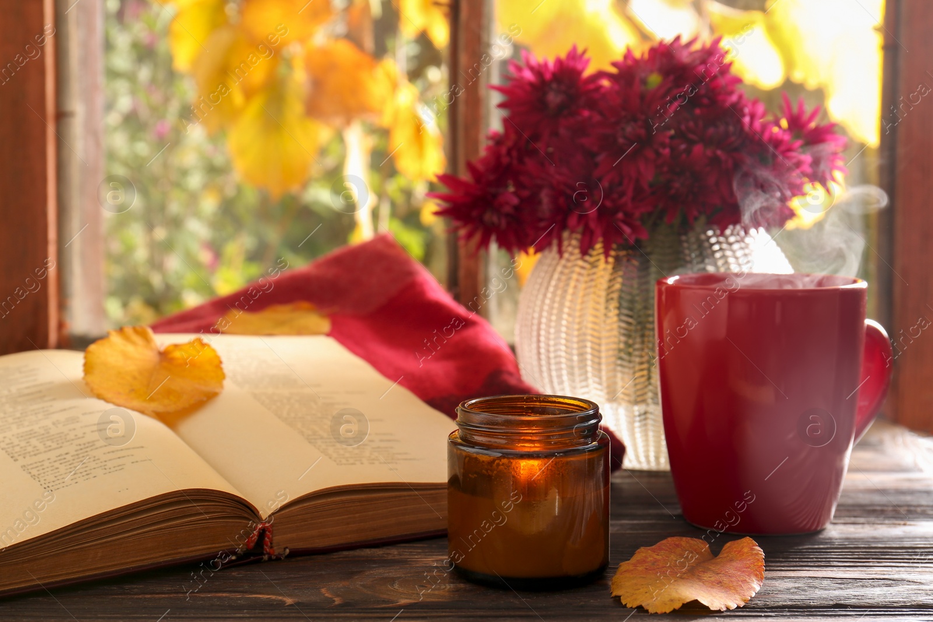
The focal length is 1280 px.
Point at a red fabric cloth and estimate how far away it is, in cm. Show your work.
Position in the image: (387, 323)
Edge pixels: (160, 320), (623, 447)
Apparent size = sqrt((623 - 160)**2 + (447 - 320)**2) = 480 px
Physical size ~ 27.2 cm
Distance = focal length * physical size / apparent size = 1280 * 27.2 / 480 = 72.5 cm
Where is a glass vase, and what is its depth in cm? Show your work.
Position in the image: (618, 322)
Edge pixels: (549, 393), (730, 227)
Apparent size = sqrt((730 - 549)**2 + (393 - 227)**2) = 246 px
Physical size ~ 12.1 cm
Distance = focal length * physical size / apparent size = 1280 * 12.1 / 246 = 63.0 cm
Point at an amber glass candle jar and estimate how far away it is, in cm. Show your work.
Position in the image: (529, 491)
Edge pixels: (525, 396), (533, 587)
Apparent size = sqrt((533 - 525)**2 + (587 - 396)**2) = 191 px
Physical size ~ 7.5 cm
Distance = focal length * physical size / apparent size = 1280 * 7.5 / 191 = 50.3 cm
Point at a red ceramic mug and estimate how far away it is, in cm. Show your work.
Position in the image: (766, 394)
Edge pixels: (751, 533), (777, 275)
Apparent size = sqrt((777 - 751)**2 + (533 - 275)**2) = 259 px
Physical size ~ 11.2 cm
Distance = focal length * physical size / apparent size = 1280 * 11.2 / 259 = 55.4 cm
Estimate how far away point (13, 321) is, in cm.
83.4
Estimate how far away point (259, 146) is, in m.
0.906
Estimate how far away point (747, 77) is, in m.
0.830
